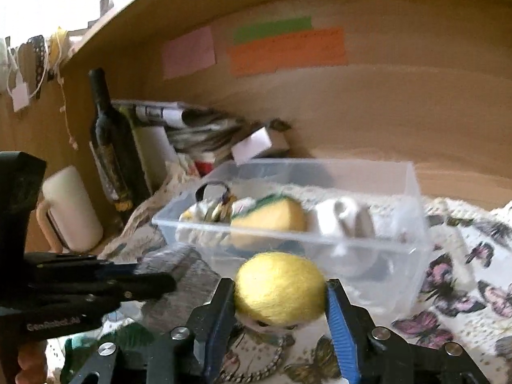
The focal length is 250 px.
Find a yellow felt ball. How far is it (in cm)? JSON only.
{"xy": [279, 288], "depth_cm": 10.2}
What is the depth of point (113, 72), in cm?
38.9
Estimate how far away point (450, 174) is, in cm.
33.5
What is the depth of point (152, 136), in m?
0.374
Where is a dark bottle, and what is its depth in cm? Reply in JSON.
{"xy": [112, 138], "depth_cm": 30.9}
